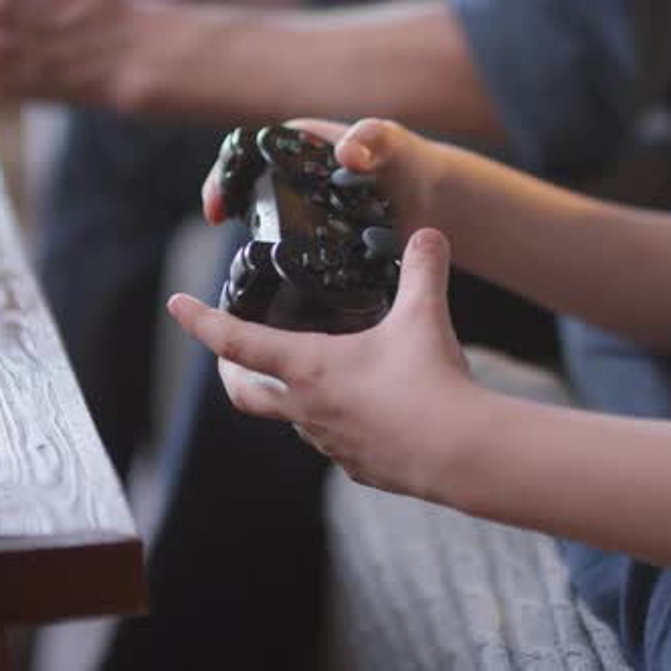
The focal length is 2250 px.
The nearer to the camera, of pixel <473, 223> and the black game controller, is the black game controller.
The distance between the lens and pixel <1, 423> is 44.9 in.
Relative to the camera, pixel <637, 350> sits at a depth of 58.4 in.
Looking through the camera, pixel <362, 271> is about 44.3 in away.
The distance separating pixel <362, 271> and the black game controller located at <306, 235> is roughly 2.1 in.
